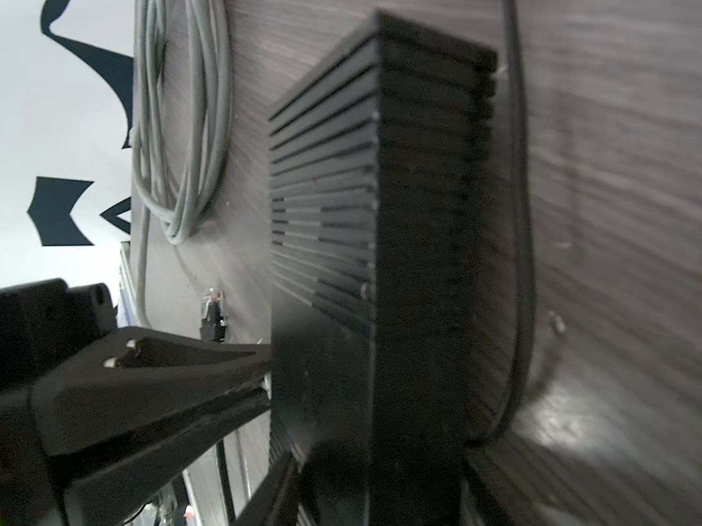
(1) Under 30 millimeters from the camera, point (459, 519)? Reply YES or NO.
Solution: NO
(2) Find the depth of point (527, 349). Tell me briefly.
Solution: Point (527, 349) is at a depth of 7.7 centimeters.
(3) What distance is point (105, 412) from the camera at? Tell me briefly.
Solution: In camera coordinates, point (105, 412) has a depth of 11.6 centimeters.
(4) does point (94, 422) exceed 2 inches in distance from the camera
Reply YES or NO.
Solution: YES
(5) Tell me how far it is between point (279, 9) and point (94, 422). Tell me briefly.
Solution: As the crow flies, point (279, 9) to point (94, 422) is 15.9 centimeters.
